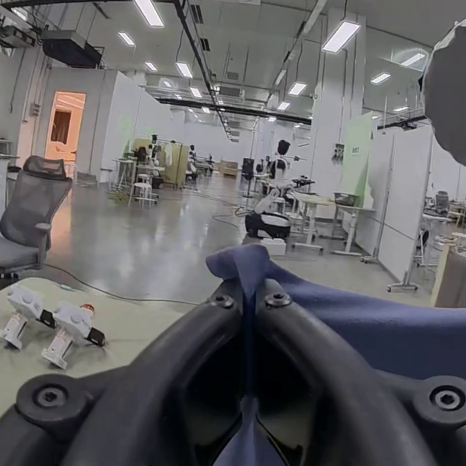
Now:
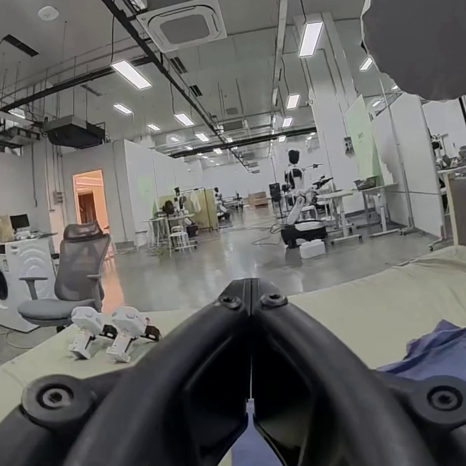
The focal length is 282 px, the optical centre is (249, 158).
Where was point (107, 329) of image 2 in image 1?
[45, 316]
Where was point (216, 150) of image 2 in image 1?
[205, 108]
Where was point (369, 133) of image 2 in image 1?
[365, 151]
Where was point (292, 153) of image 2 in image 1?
[283, 143]
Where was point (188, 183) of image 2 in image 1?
[167, 132]
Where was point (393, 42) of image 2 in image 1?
[454, 92]
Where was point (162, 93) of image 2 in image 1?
[171, 36]
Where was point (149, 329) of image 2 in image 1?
[92, 332]
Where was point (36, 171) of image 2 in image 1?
[21, 76]
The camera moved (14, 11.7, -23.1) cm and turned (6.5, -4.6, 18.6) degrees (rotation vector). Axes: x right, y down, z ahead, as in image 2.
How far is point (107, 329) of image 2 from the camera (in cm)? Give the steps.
Match in image 1: (45, 316)
Lens distortion: too large to triangulate
Depth ≈ 88.8 cm
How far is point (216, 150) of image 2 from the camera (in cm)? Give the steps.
Match in image 1: (205, 108)
Lens distortion: small
With the camera's turn undone = (205, 108) rotated by (-6.5, 4.6, -18.6) degrees = (220, 153)
Disparity in x = 220 - 216 = 4 px, too small to triangulate
Depth ≈ 794.1 cm
